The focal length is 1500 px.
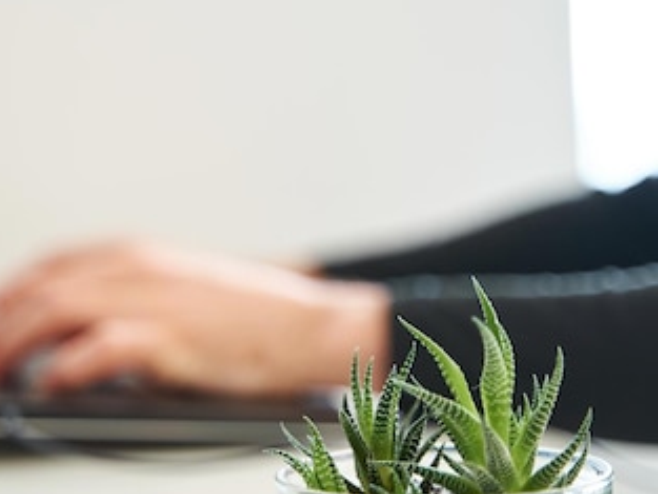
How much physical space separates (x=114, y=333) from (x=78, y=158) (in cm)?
87

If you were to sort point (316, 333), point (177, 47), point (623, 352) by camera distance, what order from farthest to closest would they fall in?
point (177, 47), point (316, 333), point (623, 352)

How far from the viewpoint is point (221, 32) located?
5.93ft

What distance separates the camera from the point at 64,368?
3.05 feet

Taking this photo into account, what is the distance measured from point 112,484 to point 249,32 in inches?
42.8

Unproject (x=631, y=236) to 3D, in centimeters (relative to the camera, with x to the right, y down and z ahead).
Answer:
(26, -1, 132)

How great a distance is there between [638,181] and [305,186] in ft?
1.96

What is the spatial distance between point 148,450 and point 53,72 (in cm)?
96

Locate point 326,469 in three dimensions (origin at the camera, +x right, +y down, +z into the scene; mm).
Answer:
(-1, 73, 497)

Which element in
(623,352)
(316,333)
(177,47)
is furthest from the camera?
(177,47)

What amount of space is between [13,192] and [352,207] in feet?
1.34

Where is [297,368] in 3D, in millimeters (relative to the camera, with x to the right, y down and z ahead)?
(-20, 76, 946)

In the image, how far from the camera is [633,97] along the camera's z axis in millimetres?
1914

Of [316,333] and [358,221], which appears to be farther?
[358,221]

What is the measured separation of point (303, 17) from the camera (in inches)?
71.8

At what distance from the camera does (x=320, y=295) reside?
3.14 ft

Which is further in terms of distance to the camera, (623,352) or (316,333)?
(316,333)

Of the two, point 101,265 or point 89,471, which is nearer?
point 89,471

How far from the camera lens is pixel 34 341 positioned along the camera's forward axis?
0.98 meters

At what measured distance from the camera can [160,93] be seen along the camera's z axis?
1.79 metres

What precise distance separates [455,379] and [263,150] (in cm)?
135

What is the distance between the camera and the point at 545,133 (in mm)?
1869

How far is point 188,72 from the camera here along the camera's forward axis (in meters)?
1.80
